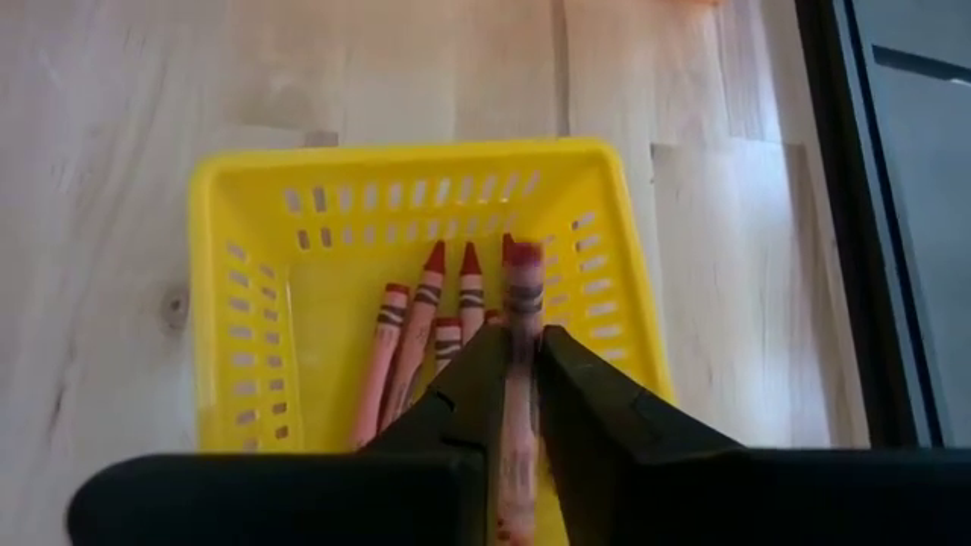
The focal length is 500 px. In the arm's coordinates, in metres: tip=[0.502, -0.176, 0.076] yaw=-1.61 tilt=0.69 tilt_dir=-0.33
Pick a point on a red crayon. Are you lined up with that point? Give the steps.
Red crayon: at (410, 358)
Spot straight below the gripper: (465, 379)
Offset right in the image ≈ -0.020 m
Offset up in the image ≈ 0.005 m
Image right, in the arm's axes = (cos(yaw), sin(yaw)) = (cos(-1.61), sin(-1.61)) = (-0.039, -0.999)
Image up, in the arm's axes = (-sin(yaw), cos(yaw)) = (0.999, -0.039)
Move = offset right · image right + offset up · image up = -0.020 · (-0.039, -0.999) + 0.005 · (0.999, -0.039) = (0.006, 0.020) m
Goal = tip + move = (0.502, -0.176) + (0.006, 0.020) = (0.508, -0.156) m
Distance to move = √(0.006² + 0.020²) = 0.021 m
Lined up (within 0.02 m)? 0.021 ≥ 0.02, so no
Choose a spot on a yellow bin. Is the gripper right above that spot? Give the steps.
Yellow bin: at (319, 222)
Spot straight below the gripper: (465, 379)
Offset right in the image ≈ -0.052 m
Offset up in the image ≈ 0.042 m
Image right, in the arm's axes = (cos(yaw), sin(yaw)) = (cos(-1.61), sin(-1.61)) = (-0.039, -0.999)
Image up, in the arm's axes = (-sin(yaw), cos(yaw)) = (0.999, -0.039)
Move = offset right · image right + offset up · image up = -0.052 · (-0.039, -0.999) + 0.042 · (0.999, -0.039) = (0.044, 0.050) m
Goal = tip + move = (0.502, -0.176) + (0.044, 0.050) = (0.546, -0.126) m
Distance to move = √(0.044² + 0.050²) = 0.067 m
Lined up (within 0.02 m)? 0.067 ≥ 0.02, so no
